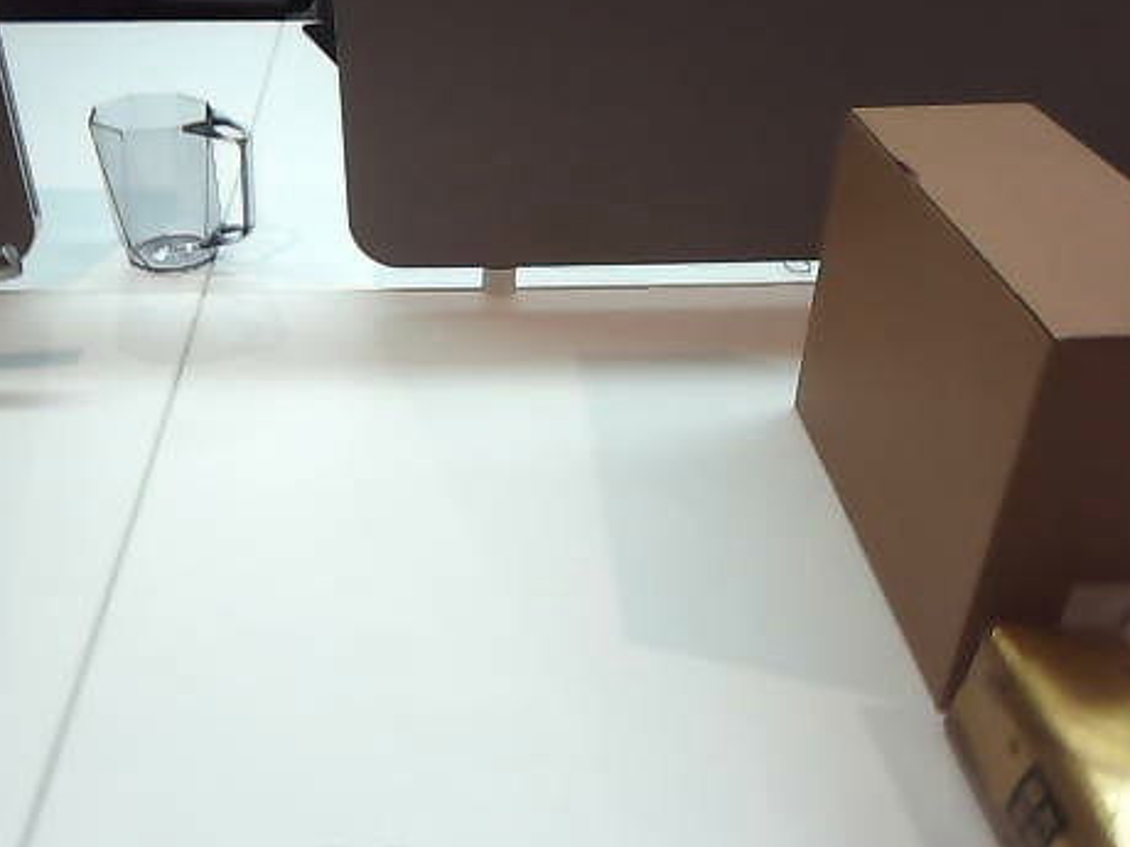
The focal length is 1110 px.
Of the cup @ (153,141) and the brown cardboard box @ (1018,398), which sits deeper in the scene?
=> the cup
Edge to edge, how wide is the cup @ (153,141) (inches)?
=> 3.9 in
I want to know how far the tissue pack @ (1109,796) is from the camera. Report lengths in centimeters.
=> 35.7 cm
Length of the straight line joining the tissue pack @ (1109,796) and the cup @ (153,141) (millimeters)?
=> 645 mm
